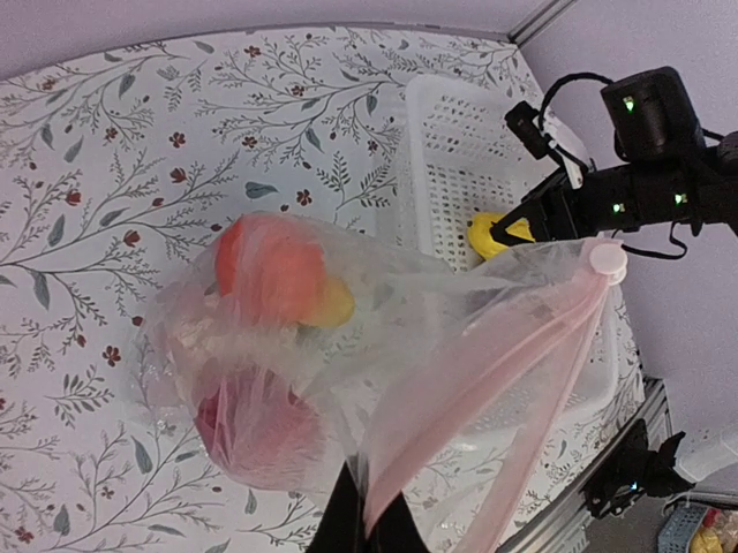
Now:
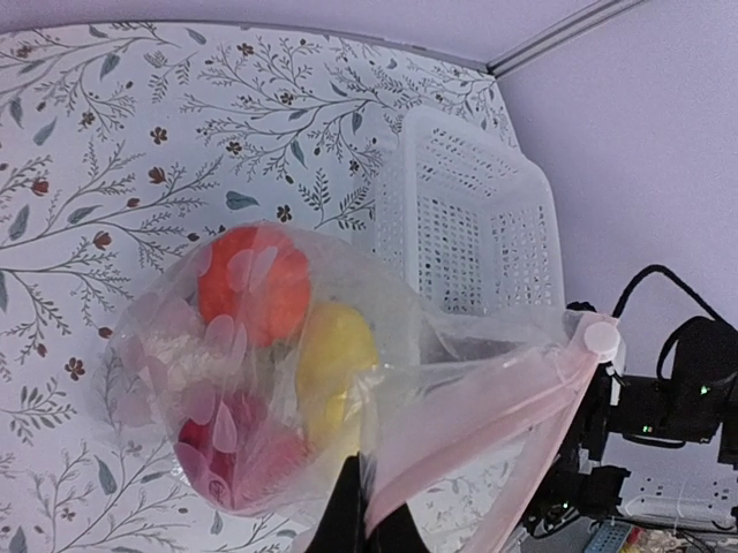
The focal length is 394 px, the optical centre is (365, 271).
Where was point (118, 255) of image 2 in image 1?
[146, 250]
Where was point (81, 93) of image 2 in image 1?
[103, 112]
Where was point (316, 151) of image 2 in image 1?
[332, 136]
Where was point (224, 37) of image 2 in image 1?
[231, 43]
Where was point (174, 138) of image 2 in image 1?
[192, 140]
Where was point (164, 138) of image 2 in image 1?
[182, 142]
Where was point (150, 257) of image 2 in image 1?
[176, 249]
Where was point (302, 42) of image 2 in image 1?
[308, 36]
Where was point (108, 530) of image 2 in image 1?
[145, 508]
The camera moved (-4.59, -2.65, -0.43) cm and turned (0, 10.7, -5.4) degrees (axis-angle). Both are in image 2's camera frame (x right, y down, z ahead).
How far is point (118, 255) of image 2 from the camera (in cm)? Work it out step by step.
Same point in image 1: (146, 250)
Lens distortion: too large to triangulate
Depth ≈ 27.7 cm
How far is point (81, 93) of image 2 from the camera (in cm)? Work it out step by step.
Same point in image 1: (103, 112)
Lens distortion: too large to triangulate
Depth ≈ 26.6 cm
